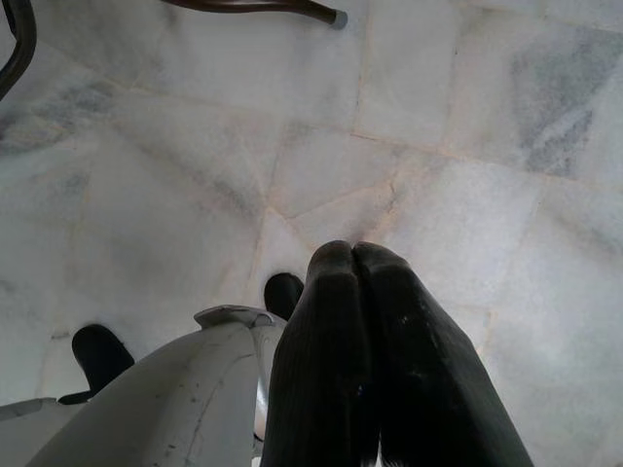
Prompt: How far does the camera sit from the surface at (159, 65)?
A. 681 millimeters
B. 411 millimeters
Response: A

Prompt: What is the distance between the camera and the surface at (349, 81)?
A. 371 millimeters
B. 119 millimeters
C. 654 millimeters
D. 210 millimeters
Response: C

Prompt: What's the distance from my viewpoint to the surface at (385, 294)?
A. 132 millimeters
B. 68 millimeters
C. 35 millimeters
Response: B

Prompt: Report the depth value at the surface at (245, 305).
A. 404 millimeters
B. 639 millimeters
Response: B

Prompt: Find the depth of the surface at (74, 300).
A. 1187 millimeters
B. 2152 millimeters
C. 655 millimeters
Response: C

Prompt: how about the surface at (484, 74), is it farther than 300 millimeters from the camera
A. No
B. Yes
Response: B

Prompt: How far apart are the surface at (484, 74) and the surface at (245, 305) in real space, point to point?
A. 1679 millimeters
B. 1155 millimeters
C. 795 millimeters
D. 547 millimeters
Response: D

